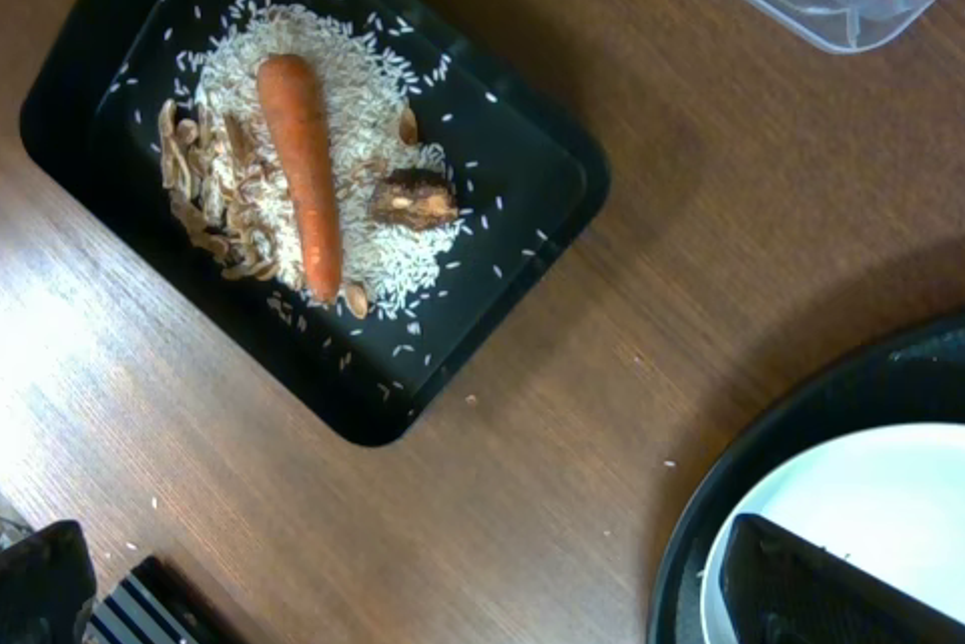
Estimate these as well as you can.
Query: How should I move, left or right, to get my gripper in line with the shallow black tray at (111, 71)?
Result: Left.
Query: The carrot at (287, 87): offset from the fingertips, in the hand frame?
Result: Left by 6.2 cm, up by 3.6 cm, forward by 26.6 cm.
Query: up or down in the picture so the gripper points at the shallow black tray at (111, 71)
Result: Up.
